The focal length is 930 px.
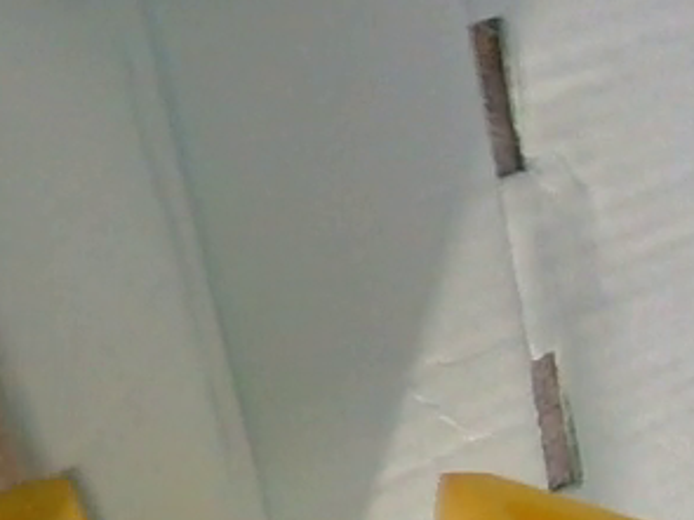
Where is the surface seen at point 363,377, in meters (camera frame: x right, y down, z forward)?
(0.002, 0.014, 0.117)

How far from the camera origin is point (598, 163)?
127 mm

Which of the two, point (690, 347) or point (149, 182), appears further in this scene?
point (690, 347)

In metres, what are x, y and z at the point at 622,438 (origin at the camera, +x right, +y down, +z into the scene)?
(0.038, 0.025, 0.137)

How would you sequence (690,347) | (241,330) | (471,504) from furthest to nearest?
(690,347) → (241,330) → (471,504)

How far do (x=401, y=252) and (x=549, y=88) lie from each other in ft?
0.097

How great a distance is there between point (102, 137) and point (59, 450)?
35 millimetres

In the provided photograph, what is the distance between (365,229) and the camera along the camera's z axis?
4.48 inches

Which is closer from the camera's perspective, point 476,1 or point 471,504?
point 471,504

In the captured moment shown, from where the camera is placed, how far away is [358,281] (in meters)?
0.115

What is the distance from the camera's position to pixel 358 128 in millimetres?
111

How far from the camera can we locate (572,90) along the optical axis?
12.3cm

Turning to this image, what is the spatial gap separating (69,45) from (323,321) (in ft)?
0.145

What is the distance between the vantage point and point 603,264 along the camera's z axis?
0.427 feet

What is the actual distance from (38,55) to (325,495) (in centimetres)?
6.3

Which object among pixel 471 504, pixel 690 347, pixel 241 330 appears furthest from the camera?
pixel 690 347

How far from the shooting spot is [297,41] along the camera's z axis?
0.346 feet

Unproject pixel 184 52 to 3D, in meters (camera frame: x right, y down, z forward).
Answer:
(-0.018, -0.023, 0.100)

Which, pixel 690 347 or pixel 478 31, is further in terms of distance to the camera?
pixel 690 347

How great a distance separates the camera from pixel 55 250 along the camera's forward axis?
0.098 m

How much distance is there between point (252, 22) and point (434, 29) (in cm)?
2.4

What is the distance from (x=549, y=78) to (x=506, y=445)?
0.049m

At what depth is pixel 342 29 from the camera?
0.353 feet
